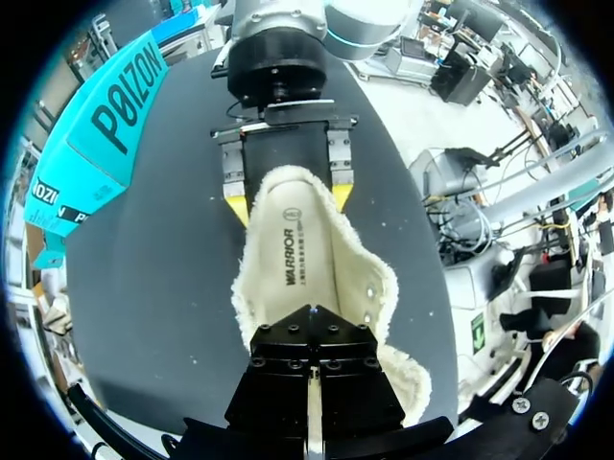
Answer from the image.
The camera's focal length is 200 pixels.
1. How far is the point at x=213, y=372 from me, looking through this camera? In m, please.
0.171 m
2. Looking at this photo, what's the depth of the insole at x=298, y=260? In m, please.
0.184 m
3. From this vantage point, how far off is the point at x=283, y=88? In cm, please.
12.0 cm
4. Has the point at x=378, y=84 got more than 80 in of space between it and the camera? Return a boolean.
false
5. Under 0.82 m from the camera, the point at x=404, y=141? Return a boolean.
false
